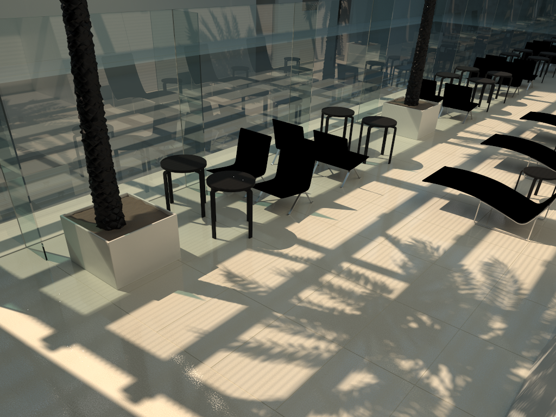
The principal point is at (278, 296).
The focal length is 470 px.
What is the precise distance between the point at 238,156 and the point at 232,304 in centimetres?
386

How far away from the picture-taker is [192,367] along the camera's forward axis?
4.65 metres

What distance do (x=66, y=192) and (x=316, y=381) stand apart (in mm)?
4427

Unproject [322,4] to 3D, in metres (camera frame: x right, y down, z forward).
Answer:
(0.85, -5.61, 9.09)

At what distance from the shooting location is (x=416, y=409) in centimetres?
433

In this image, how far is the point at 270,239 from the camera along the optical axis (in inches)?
268

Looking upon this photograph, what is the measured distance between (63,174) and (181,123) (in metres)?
2.12

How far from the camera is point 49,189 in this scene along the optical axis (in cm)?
630

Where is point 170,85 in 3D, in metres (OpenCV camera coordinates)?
(-1.62, -3.18, 7.14)

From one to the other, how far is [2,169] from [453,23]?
44.2 feet

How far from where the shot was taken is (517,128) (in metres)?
12.0

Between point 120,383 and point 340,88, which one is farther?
point 340,88

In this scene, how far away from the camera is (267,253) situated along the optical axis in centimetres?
649

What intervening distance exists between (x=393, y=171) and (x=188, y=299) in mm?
5521

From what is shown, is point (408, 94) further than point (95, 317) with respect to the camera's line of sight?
Yes

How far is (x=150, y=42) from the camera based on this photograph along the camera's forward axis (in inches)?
260

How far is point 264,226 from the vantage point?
7141mm

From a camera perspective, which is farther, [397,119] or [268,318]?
[397,119]

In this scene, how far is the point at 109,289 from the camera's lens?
18.6ft

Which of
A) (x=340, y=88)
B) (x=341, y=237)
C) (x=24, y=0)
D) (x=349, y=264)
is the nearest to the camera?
(x=349, y=264)

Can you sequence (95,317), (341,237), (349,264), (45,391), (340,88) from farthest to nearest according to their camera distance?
(340,88)
(341,237)
(349,264)
(95,317)
(45,391)

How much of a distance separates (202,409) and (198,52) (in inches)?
201

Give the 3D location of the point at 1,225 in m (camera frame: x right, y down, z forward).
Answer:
(-3.50, -0.91, 6.00)
